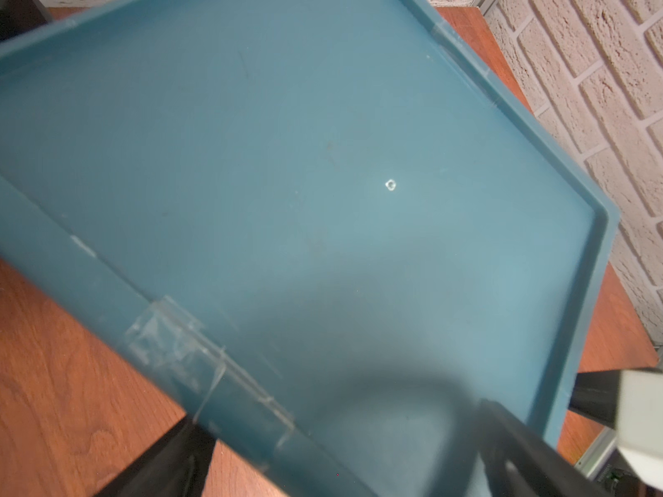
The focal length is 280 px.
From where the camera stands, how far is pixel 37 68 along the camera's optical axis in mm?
90

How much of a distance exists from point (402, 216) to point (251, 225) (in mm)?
59

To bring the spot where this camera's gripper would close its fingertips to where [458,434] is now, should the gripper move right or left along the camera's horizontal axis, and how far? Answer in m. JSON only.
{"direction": "right", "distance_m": 0.037}

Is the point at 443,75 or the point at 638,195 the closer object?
the point at 443,75

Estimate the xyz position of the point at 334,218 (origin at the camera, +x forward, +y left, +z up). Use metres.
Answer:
(0.104, -0.001, 0.010)

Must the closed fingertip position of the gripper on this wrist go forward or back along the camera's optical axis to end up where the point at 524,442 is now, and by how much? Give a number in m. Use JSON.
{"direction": "back", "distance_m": 0.021}

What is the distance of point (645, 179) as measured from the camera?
43.8cm

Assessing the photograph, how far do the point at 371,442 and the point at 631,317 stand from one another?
64.7 cm

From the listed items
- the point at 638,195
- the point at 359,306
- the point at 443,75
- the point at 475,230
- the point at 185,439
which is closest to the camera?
the point at 185,439

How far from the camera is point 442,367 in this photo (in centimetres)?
9.7

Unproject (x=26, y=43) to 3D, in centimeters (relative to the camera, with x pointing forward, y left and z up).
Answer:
(8.7, 8.8, 5.6)

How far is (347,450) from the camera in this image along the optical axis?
0.261ft

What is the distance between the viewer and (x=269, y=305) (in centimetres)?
8.7

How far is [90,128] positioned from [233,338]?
74 millimetres

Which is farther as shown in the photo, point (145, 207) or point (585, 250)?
point (585, 250)

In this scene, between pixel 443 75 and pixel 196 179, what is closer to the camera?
pixel 196 179

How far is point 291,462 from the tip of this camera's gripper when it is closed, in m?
0.029

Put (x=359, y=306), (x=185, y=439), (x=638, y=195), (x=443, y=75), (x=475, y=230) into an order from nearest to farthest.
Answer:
(x=185, y=439)
(x=359, y=306)
(x=475, y=230)
(x=443, y=75)
(x=638, y=195)

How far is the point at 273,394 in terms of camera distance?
0.078 meters

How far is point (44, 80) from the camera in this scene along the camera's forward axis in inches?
3.54

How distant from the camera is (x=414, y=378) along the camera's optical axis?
3.64 inches

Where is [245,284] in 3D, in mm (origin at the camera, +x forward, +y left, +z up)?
(87, 26, -11)

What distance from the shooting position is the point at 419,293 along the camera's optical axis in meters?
0.104

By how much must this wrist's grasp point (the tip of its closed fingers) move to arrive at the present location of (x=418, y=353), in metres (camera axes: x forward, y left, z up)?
(0.002, -0.025, 0.018)

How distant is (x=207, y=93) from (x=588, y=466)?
559 millimetres

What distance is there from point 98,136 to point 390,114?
0.107 metres

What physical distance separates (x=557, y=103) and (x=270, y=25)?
63.2cm
